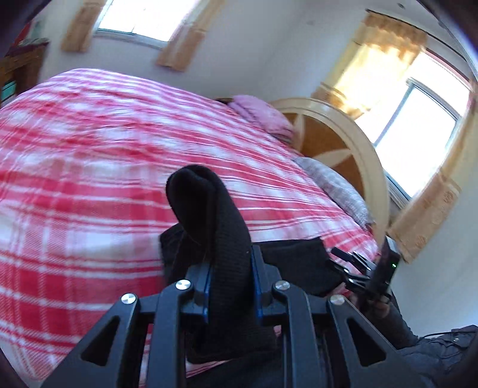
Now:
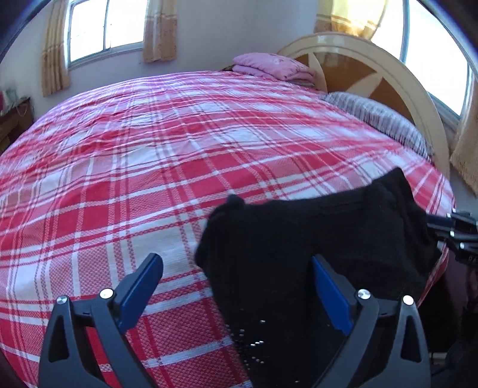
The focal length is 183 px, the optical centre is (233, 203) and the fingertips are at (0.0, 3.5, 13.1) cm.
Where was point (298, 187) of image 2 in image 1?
[253, 228]
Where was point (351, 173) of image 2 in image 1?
[295, 227]
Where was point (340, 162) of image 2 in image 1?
[289, 218]
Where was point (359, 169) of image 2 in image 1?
[301, 225]
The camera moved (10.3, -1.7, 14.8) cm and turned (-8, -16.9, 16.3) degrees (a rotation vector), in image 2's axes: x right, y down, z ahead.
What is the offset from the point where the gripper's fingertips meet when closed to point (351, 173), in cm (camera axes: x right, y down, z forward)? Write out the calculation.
Same point in image 1: (295, 227)
Lens distortion: too large to triangulate
Depth by eye ≈ 23.2 cm
Right of the camera ≈ 17.8 cm
Down from the camera ≈ -4.5 cm
Offset = (right, down, depth) − fingertips = (17.8, -4.5, 23.2) − (0.0, 3.5, 13.1) = (17.8, -8.0, 10.1) cm
Between the fingers? no
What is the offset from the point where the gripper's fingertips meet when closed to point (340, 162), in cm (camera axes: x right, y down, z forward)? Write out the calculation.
Same point in image 1: (289, 218)
Lens distortion: too large to triangulate
Depth by eye ≈ 25.3 cm
Right of the camera ≈ 17.2 cm
Down from the camera ≈ -6.6 cm
Offset = (right, down, depth) − fingertips = (17.2, -6.6, 25.3) − (0.0, 3.5, 13.1) = (17.2, -10.1, 12.2) cm
Between the fingers? no
